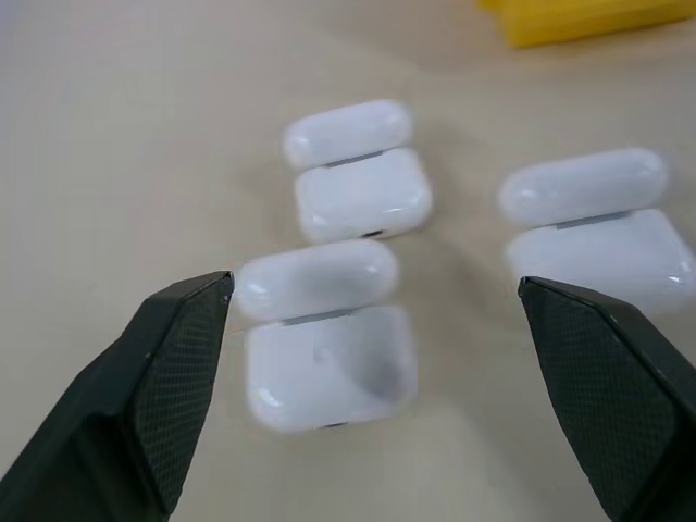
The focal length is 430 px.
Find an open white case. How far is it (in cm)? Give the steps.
Location: (325, 347)
Edge pixels: (312, 248), (339, 423)
Size in pixels = √((339 - 312)² + (423 - 248)²) = 177 px
Actual size ≈ 5.4 cm
Distance = focal length × actual size / size in pixels = 430 × 5.4 / 177 = 13.1 cm
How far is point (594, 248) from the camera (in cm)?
12.4
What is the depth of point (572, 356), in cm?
7.9
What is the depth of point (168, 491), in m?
0.07
